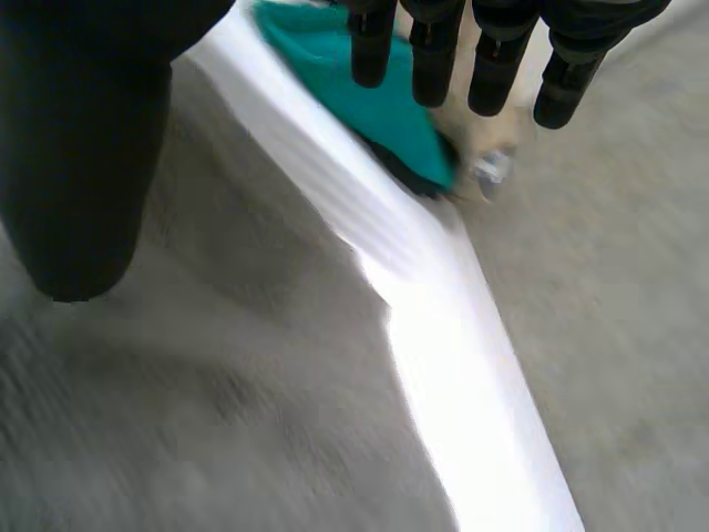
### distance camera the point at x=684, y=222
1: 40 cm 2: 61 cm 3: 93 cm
2: 61 cm

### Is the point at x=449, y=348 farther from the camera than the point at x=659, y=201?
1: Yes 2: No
2: No

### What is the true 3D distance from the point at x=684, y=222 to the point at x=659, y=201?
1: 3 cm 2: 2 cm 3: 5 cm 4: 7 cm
3: 5 cm

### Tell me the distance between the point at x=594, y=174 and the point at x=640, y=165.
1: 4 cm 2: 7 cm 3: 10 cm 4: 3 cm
2: 7 cm

